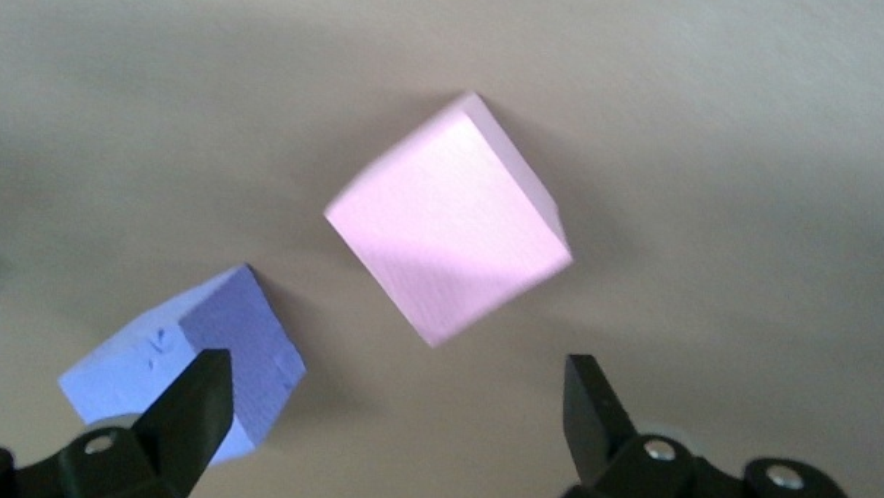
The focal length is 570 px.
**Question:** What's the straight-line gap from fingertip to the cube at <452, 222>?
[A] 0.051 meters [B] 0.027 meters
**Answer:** [A] 0.051 meters

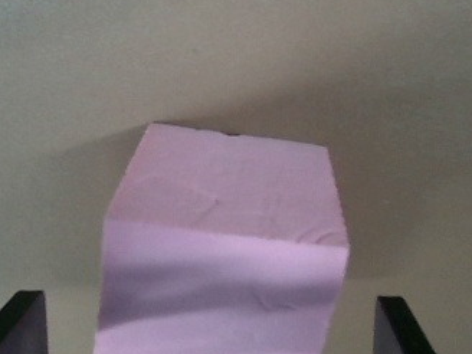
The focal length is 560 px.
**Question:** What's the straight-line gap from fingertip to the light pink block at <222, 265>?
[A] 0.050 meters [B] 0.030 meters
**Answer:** [B] 0.030 meters

